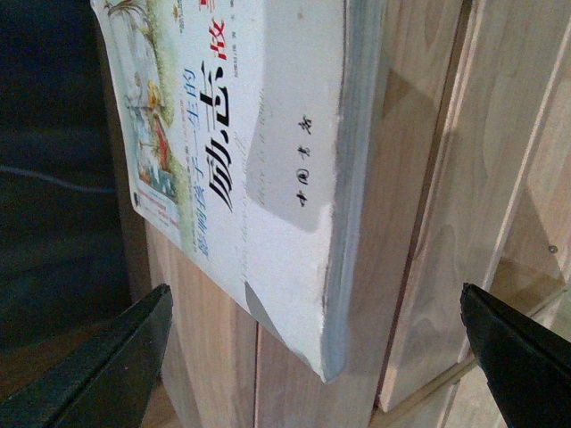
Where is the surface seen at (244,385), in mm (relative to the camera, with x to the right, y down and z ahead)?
(-26, 103, 218)

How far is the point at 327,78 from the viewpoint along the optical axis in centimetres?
8.2

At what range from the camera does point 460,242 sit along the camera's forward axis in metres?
0.350

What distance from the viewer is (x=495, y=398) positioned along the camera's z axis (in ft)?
0.289

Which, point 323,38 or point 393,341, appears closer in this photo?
point 323,38

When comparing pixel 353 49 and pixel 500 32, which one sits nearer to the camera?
pixel 353 49

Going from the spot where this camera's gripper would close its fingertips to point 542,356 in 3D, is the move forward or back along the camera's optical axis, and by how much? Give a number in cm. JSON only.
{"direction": "back", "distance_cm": 2.7}

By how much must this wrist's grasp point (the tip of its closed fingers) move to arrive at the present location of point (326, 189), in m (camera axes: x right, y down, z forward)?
(0.002, -0.030, -0.010)

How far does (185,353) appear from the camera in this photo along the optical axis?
0.973ft

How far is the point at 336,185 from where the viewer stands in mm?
88

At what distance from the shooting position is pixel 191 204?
17.2cm

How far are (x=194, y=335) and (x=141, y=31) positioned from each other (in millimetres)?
202

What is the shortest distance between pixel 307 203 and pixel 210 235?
0.077 meters

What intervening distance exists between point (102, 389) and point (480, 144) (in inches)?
12.63

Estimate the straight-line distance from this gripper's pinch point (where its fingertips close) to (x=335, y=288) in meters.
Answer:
0.007

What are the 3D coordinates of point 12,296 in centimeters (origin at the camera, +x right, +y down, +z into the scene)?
(-39.1, 11.3, 50.4)

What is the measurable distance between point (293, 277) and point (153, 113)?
12.5 centimetres

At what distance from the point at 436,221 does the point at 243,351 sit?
197 mm

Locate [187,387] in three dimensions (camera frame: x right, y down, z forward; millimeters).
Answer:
(-85, 148, 309)

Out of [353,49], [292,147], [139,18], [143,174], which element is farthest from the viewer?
[143,174]

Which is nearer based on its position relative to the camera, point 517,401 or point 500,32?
point 517,401

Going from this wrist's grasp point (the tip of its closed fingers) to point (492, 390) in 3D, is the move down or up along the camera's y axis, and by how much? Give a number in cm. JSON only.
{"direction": "down", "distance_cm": 2.2}

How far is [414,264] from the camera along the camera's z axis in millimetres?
313

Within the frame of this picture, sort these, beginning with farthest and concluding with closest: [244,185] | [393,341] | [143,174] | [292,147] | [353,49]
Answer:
[393,341], [143,174], [244,185], [292,147], [353,49]

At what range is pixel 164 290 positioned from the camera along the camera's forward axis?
0.315 ft

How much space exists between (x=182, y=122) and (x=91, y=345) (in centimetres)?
10.9

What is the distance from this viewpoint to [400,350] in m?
0.368
